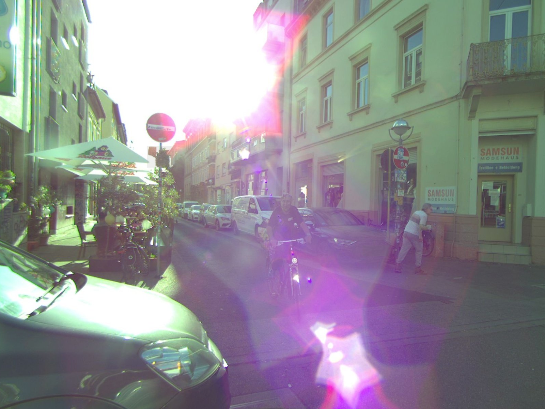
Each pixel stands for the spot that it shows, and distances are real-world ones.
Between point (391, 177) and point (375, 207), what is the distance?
17.3ft

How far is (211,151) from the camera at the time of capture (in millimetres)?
41722

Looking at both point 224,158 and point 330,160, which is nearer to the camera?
point 330,160

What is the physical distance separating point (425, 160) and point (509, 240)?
332cm

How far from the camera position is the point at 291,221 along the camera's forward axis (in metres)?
5.06

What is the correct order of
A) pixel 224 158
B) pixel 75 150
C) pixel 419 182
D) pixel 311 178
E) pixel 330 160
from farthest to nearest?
pixel 224 158 > pixel 311 178 > pixel 330 160 > pixel 419 182 > pixel 75 150

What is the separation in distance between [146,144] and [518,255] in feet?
32.4

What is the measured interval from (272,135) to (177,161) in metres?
56.7

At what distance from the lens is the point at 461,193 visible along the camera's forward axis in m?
9.75

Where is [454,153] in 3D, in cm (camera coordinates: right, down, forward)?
(539, -146, 990)

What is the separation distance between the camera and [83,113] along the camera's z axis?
21.4 metres

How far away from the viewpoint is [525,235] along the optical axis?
9282 millimetres

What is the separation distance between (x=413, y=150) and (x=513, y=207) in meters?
3.45

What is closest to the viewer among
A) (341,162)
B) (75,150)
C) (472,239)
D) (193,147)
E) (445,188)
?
(75,150)

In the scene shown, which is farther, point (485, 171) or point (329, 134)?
point (329, 134)

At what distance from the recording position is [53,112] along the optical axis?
13826mm

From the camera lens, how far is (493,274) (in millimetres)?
7612

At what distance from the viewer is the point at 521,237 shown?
958cm

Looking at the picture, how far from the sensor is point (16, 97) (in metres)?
9.56

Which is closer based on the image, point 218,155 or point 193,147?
point 218,155

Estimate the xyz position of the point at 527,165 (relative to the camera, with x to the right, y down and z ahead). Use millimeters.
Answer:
(7237, -1063, 9438)

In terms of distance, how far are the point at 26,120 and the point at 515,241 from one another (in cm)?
1508

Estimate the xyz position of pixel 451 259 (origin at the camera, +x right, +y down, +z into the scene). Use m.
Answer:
(4.97, 1.46, 9.28)
